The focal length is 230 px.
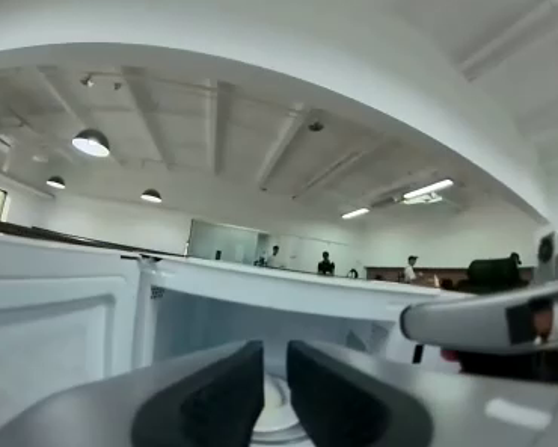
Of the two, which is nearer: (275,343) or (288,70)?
(275,343)

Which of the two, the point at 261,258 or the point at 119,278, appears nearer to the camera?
the point at 119,278

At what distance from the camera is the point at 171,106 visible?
3.30m

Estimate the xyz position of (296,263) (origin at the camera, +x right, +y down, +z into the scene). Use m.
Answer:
(0.456, 1.042, 5.853)

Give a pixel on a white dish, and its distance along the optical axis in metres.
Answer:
(276,414), 0.271 metres

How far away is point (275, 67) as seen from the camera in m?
1.31

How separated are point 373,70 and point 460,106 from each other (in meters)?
1.26

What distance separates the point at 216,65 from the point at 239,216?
4350 millimetres

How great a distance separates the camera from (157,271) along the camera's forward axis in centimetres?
23.6

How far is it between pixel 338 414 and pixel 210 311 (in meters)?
0.46

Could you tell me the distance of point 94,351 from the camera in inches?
6.16

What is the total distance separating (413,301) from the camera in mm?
223

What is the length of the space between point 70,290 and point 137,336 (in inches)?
4.62

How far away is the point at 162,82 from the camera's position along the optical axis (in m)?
2.79

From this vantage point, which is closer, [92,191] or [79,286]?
[79,286]

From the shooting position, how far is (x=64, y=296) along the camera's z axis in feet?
0.41

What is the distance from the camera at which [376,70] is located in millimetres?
1611

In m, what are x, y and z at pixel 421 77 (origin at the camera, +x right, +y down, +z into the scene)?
(1.392, -1.416, 1.809)
